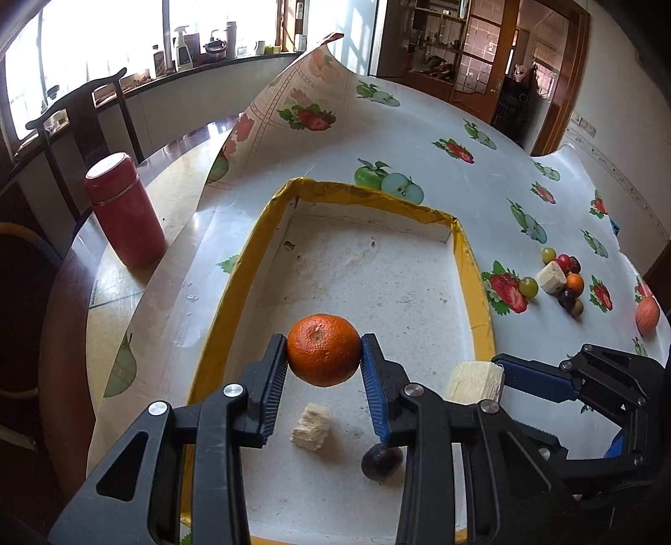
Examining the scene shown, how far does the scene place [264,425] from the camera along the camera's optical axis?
0.070 m

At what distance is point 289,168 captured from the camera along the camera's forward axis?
0.311 meters

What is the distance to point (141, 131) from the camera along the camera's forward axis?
2.563 feet

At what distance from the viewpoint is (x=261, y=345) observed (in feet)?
0.606

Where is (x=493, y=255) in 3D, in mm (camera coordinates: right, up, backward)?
(214, 25, -270)

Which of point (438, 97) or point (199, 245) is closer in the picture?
point (199, 245)

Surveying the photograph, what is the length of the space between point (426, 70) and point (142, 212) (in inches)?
89.42

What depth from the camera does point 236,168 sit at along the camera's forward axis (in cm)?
30.0

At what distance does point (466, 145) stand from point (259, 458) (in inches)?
21.87

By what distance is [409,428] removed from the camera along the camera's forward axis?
0.215 ft

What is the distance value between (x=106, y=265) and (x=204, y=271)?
7.35 inches

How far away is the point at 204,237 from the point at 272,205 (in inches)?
3.64

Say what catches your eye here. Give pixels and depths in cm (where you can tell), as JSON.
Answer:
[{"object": "dark round fruit", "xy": [381, 461], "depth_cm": 12.0}, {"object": "yellow-rimmed white tray", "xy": [474, 268], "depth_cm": 20.1}, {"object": "chair", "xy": [80, 126]}, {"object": "red flask", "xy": [124, 210], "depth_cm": 20.3}, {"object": "small pale chunk", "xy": [311, 426], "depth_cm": 12.8}, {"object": "peach-coloured apple", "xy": [647, 315]}]

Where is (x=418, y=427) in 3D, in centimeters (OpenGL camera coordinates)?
(2.8, -4.4, -6.2)

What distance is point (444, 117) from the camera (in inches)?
16.95

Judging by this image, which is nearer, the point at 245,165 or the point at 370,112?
the point at 245,165

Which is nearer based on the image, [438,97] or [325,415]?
[325,415]

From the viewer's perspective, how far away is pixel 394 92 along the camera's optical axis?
42.7 centimetres
